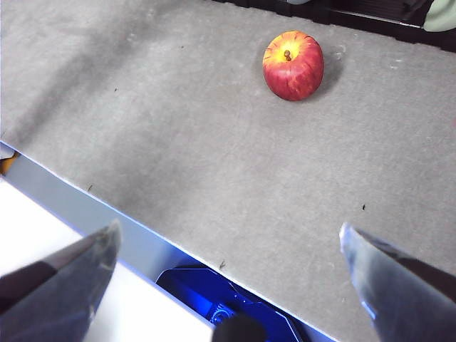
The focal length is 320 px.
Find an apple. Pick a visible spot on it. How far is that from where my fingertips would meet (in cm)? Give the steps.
Where the fingertips would meet: pixel (233, 231), depth ≈ 13.4 cm
Apple: pixel (293, 65), depth ≈ 34.8 cm
Forward = object depth - fingertip depth = 34.8 - 13.4 = 21.4 cm
Right of the fingertips ≈ 6.5 cm
Down from the fingertips ≈ -13.9 cm
Straight-line distance = √(forward² + right² + down²) = √(21.4² + 6.5² + (-13.9)²) = 26.3 cm
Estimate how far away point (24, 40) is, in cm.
60.5
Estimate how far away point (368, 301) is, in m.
0.114
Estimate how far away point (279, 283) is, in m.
0.332
